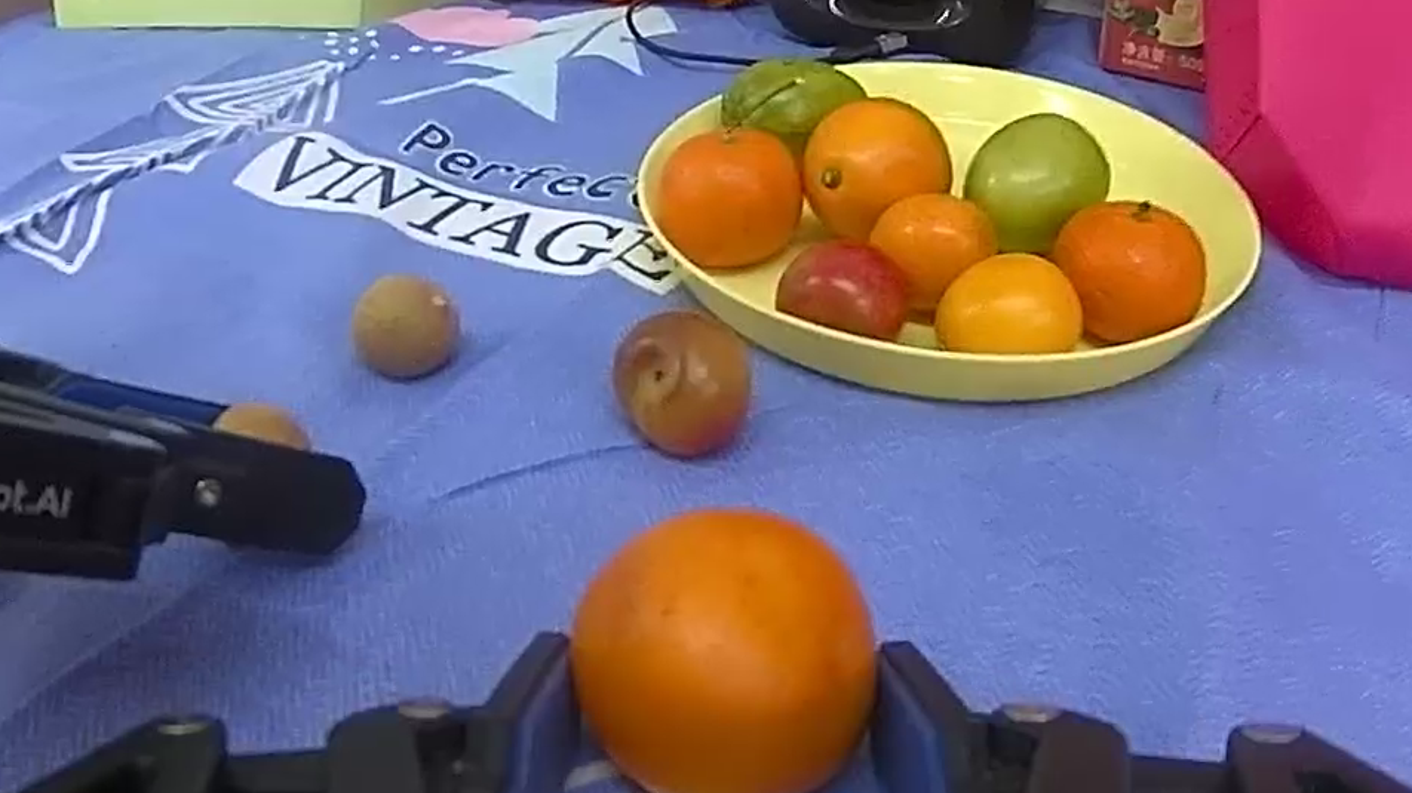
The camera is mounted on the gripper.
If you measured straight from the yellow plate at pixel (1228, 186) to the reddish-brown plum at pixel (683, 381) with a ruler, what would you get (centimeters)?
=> 19.3 centimeters
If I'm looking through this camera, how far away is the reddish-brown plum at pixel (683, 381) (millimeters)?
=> 228 millimeters
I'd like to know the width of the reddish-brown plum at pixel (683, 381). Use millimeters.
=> 30 millimeters
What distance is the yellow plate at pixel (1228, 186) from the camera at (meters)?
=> 0.309 meters
